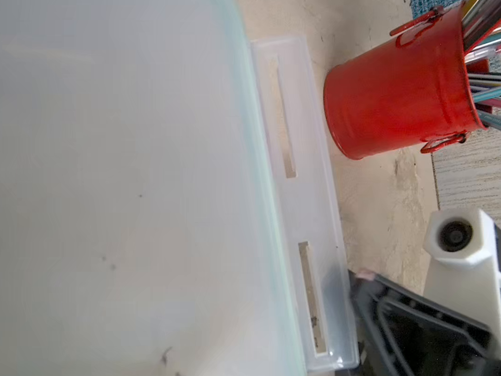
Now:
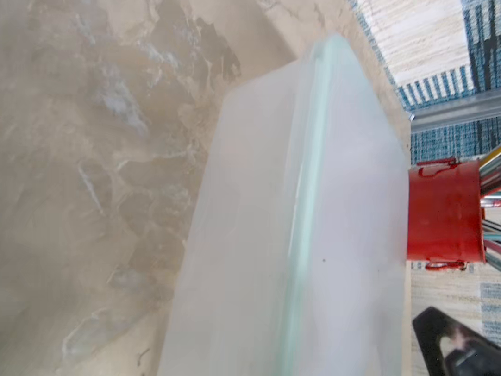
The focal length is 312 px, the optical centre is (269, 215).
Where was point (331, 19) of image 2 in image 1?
out of view
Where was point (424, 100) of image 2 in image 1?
out of view
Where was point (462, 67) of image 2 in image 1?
out of view
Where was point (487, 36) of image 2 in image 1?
out of view
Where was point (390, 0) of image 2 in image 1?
out of view
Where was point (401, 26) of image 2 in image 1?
out of view
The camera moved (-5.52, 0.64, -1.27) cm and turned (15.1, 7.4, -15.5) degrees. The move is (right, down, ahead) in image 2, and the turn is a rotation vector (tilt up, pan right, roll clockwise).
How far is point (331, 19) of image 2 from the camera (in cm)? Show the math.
Same point in image 1: out of view, so can't triangulate
Estimated depth ~ 31.7 cm
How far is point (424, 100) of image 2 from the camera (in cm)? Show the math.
Same point in image 1: out of view, so can't triangulate
Estimated depth ~ 58.8 cm
